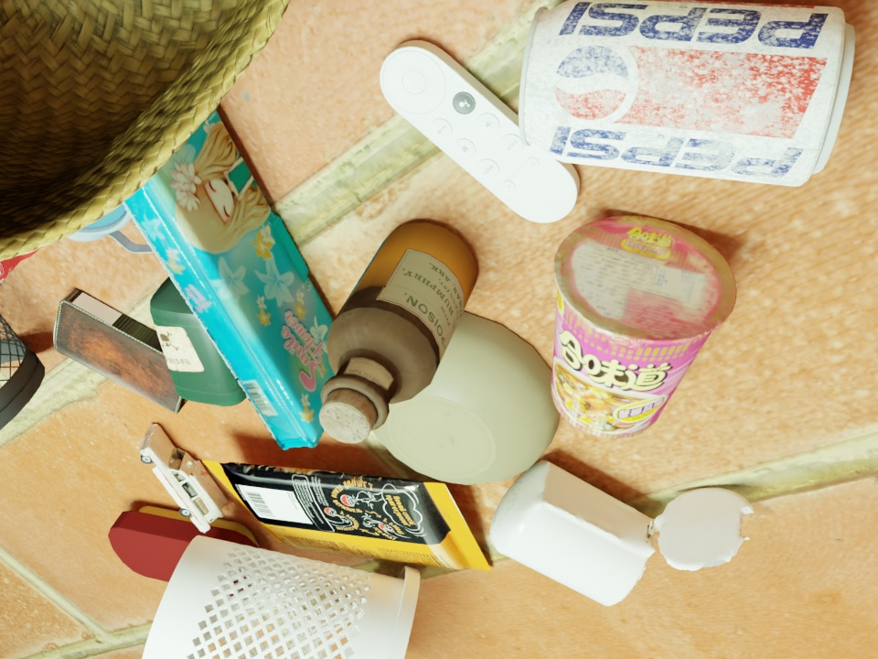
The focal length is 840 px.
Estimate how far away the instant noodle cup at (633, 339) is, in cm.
49.3
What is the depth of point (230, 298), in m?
0.541
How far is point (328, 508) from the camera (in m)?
0.714
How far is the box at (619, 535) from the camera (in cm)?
60.1
